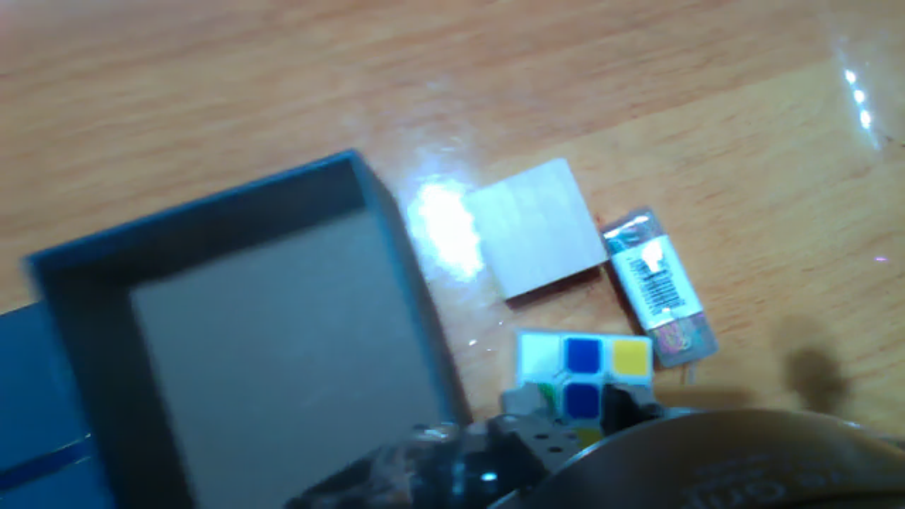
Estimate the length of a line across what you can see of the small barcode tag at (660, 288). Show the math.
True span ≈ 3.3 cm
Edges: (630, 304), (687, 276)
Apparent span = sqrt((687 - 630)^2 + (304 - 276)^2) = 64 px
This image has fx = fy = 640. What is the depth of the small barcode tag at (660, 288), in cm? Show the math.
Distance = focal length * true span / apparent span = 640 * 3.3 / 64 = 33.0 cm
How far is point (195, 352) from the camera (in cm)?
38.6
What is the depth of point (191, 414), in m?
0.383
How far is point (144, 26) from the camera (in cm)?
40.5
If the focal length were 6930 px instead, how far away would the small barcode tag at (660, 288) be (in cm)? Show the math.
Distance = focal length * true span / apparent span = 6930 * 3.3 / 64 = 357.3 cm
